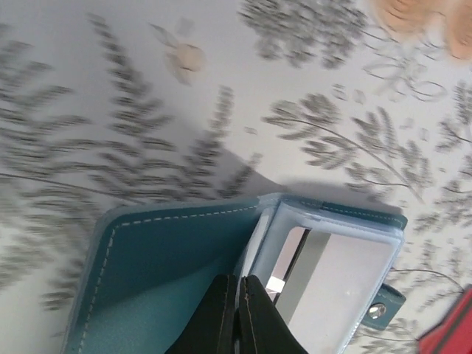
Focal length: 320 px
how far left or right do the fingers have to go to be in line with the teal card holder near (127, 278)
In cm, please. Format: JSON Count right as positive.
Answer: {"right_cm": -3}
